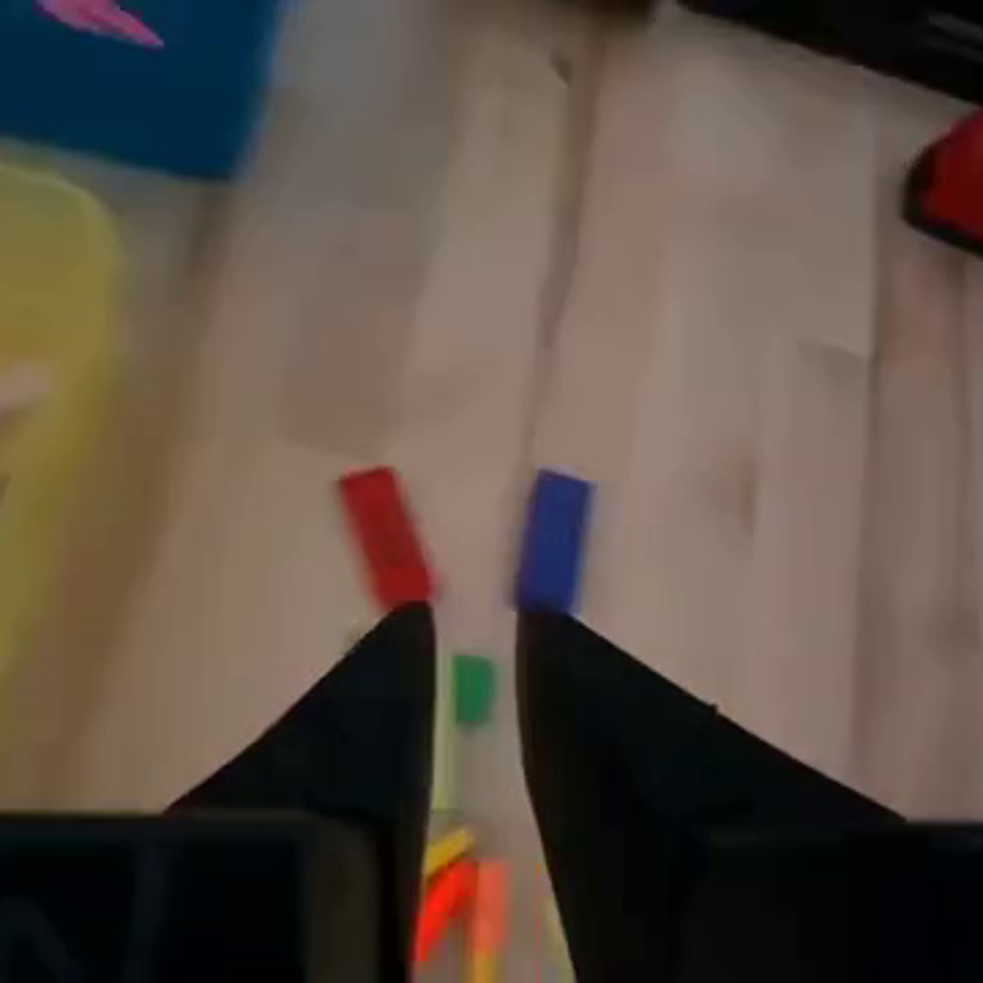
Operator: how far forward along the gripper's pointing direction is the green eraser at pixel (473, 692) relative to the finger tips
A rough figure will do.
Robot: 15 cm
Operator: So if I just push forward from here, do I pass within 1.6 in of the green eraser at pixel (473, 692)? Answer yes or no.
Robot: No
